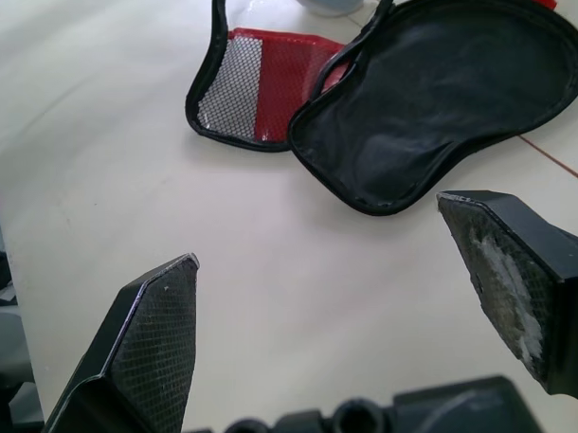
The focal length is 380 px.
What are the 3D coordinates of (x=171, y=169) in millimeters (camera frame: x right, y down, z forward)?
(-94, -38, 299)

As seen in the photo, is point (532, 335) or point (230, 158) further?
point (230, 158)

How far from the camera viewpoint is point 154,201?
0.931 ft

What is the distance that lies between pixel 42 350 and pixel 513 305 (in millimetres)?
261

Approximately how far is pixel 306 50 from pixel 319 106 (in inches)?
2.77

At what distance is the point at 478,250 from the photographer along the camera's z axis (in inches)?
3.28

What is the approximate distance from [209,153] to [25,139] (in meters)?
0.175

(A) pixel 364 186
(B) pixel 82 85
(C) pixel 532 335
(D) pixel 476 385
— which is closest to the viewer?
(D) pixel 476 385

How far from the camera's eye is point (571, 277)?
58 mm

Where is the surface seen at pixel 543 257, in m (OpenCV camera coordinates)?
(0.042, 0.007, 0.062)

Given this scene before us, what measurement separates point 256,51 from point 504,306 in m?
0.325

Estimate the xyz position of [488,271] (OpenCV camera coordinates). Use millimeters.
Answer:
(43, 12, 80)

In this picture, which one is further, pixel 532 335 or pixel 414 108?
pixel 414 108

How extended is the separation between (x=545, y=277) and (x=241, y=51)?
34.0 cm

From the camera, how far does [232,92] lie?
0.332m

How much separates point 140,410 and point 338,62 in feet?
1.009

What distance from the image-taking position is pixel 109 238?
0.269 m

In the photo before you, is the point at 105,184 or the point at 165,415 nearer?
the point at 165,415

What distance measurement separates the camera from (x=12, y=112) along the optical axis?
1.137 feet

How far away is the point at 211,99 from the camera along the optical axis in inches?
13.06

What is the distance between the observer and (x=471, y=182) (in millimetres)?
258

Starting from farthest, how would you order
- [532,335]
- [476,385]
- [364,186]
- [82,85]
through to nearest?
[82,85], [364,186], [532,335], [476,385]

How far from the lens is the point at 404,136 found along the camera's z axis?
275mm
